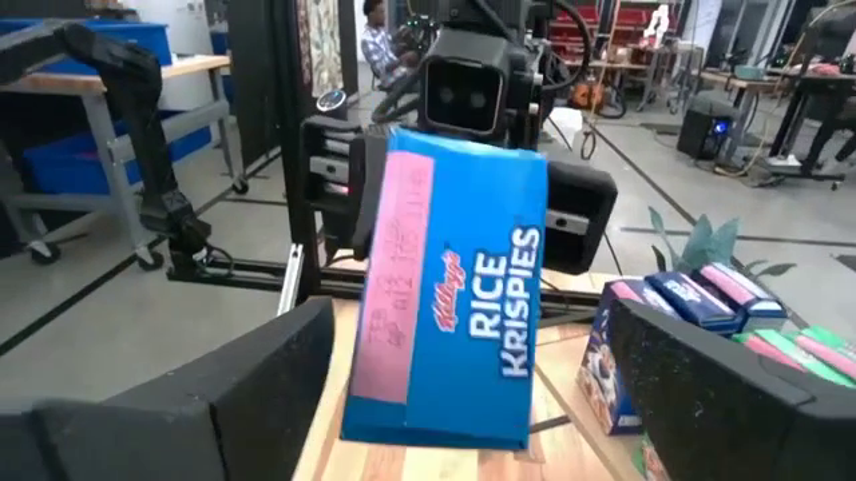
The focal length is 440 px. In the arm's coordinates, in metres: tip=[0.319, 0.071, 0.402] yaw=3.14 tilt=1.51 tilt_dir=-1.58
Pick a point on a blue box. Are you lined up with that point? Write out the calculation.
Blue box: pixel (444, 353)
Going straight down, the gripper lands at: (473, 316)
Offset right in the picture ≈ -0.007 m
Offset up in the picture ≈ -0.012 m
Picture right, in the arm's axes = (cos(yaw), sin(yaw)) = (cos(3.14), sin(3.14)) = (-1.000, 0.002)
Picture up, in the arm's axes = (-sin(yaw), cos(yaw)) = (-0.002, -1.000)
Move = offset right × picture right + offset up × picture up = -0.007 × (-1.000, 0.002) + (-0.012) × (-0.002, -1.000) = (0.007, 0.012) m
Target = tip + move = (0.319, 0.071) + (0.007, 0.012) = (0.326, 0.083) m
Length of the move = √(0.007² + 0.012²) = 0.014 m
Lined up (within 0.02 m)? 0.014 < 0.02, so yes
